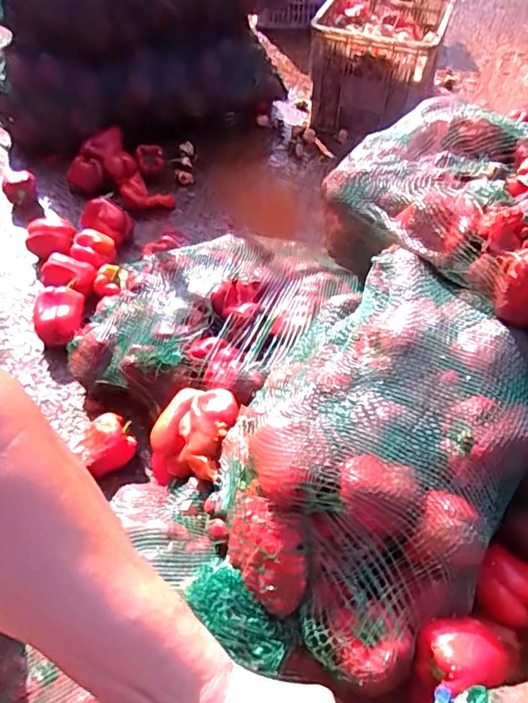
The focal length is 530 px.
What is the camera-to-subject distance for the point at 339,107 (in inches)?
59.57

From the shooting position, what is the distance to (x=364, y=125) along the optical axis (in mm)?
1489

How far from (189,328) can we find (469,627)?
0.586m

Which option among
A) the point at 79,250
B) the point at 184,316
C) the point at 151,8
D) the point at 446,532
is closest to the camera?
the point at 446,532

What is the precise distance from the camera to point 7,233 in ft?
4.383

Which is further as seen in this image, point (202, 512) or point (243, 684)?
point (202, 512)

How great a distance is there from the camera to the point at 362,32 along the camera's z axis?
1.408 metres

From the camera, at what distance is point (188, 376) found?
0.844m

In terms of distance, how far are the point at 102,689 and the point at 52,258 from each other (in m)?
0.984

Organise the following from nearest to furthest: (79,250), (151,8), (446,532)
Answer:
(446,532) < (79,250) < (151,8)

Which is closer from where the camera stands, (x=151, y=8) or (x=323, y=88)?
(x=151, y=8)

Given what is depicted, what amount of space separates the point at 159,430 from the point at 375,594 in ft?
1.196

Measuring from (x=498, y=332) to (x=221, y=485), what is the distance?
0.396 meters

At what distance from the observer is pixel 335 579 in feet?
1.926

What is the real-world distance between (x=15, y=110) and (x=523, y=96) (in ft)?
5.263

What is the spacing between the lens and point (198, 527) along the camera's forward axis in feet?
2.221

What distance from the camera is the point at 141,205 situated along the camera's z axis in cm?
131.4

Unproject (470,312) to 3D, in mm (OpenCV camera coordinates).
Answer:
(271, -50, 679)

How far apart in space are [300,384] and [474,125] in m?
0.546

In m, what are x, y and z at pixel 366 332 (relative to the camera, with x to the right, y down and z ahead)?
(0.136, -0.024, 0.694)

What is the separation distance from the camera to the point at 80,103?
53.92 inches

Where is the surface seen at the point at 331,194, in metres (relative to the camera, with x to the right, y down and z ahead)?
(0.121, -0.278, 0.935)

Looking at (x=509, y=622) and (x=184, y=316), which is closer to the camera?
(x=509, y=622)
